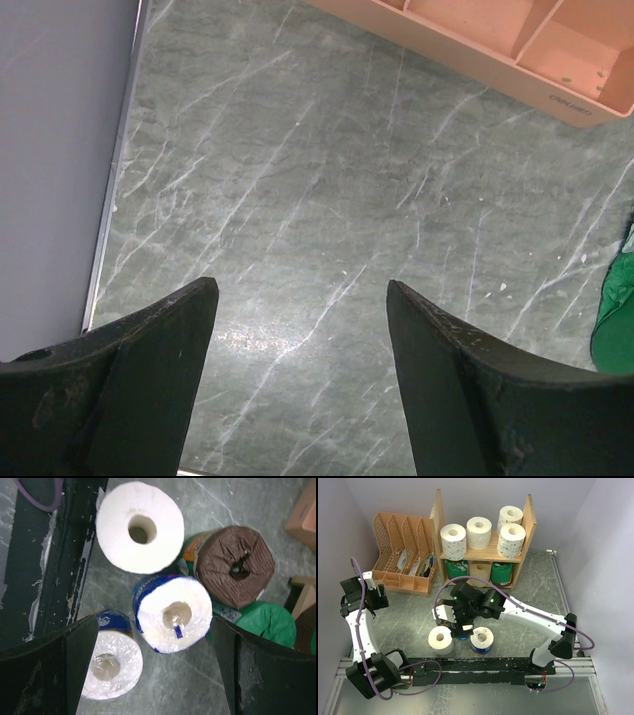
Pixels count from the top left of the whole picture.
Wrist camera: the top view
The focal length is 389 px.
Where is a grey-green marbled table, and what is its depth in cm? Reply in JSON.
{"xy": [297, 149], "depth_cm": 29.4}
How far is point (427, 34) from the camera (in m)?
0.254
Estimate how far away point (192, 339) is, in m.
0.127
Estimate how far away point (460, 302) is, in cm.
30.8
